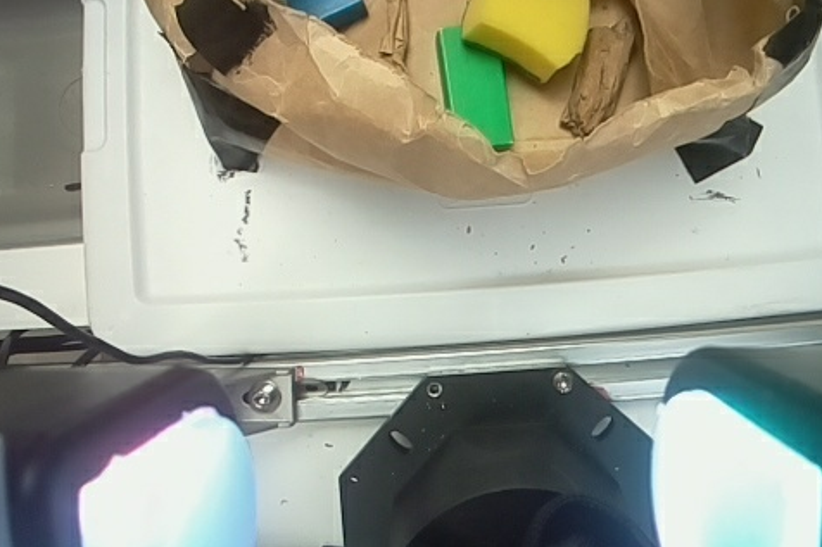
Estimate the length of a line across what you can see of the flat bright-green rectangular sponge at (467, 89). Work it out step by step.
True size ≈ 3.0 cm
Edge pixels: (444, 93), (507, 84)
Size in pixels = √((507 − 444)² + (93 − 84)²) = 64 px
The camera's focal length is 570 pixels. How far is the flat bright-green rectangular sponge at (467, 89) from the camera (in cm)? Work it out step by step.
Depth = focal length × true size ÷ size in pixels = 570 × 3.0 ÷ 64 = 26.7 cm
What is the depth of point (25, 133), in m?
0.366
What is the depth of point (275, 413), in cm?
27.4
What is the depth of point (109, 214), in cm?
28.6
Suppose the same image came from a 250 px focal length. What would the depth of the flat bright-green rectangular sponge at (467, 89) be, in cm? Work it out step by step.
Depth = focal length × true size ÷ size in pixels = 250 × 3.0 ÷ 64 = 11.7 cm
